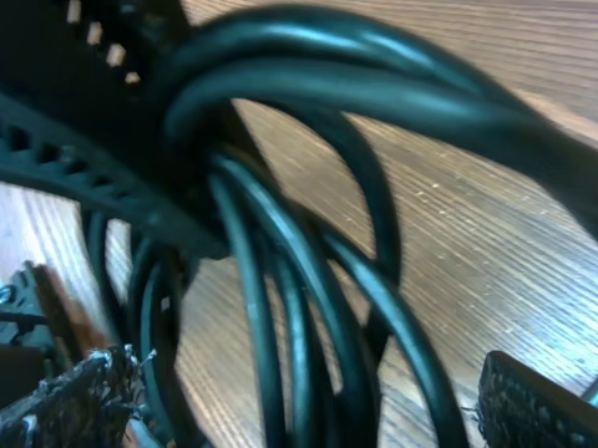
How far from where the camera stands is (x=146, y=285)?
0.378 feet

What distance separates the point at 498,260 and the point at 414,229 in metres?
0.053

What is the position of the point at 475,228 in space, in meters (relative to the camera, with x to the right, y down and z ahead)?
(0.105, 0.003, 0.236)

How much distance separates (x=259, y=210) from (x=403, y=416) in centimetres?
19.7

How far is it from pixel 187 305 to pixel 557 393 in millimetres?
289

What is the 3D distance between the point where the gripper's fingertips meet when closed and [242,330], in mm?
203

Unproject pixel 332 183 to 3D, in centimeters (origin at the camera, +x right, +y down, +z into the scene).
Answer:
(2.5, -3.0, 30.0)

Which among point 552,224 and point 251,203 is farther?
point 552,224

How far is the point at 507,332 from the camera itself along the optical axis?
0.208 metres

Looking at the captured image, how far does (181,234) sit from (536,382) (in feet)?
0.234

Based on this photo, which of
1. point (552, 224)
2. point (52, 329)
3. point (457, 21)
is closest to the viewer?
point (552, 224)

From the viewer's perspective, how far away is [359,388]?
0.224ft

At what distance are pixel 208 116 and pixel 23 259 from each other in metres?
0.510

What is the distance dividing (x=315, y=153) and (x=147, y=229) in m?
0.250

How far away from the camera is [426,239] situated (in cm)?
24.8

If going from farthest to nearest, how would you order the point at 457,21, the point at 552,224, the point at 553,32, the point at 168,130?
1. the point at 457,21
2. the point at 553,32
3. the point at 552,224
4. the point at 168,130

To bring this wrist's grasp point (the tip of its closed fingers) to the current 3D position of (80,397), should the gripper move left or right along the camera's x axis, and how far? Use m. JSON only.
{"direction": "left", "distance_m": 0.041}

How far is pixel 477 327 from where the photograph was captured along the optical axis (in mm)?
215

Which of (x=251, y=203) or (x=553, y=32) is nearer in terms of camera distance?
(x=251, y=203)

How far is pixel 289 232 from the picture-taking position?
62 mm

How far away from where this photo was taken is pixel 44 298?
389 mm

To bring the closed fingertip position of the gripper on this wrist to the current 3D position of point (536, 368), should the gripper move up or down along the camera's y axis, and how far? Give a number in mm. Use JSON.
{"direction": "down", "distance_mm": 38}

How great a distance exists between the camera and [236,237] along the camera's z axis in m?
0.067

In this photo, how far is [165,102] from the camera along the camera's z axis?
0.203 ft

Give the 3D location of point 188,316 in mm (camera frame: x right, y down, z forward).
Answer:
(-85, 72, 318)

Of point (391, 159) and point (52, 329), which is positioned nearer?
point (391, 159)

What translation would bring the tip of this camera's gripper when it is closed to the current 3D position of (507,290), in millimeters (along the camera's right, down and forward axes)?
(110, 2, 121)
